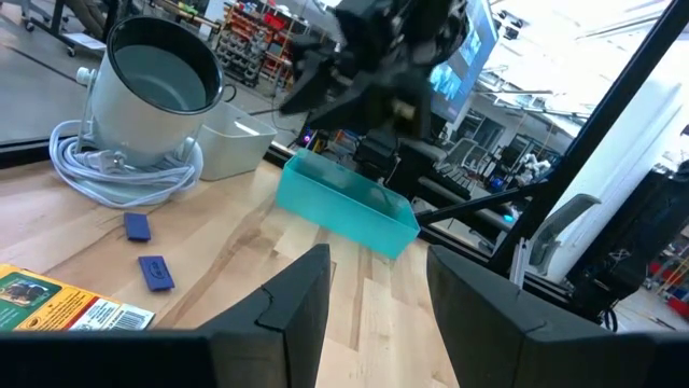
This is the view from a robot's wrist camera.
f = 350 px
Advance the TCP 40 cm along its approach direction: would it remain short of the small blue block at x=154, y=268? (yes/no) No.
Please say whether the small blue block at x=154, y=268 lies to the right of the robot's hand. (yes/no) No.
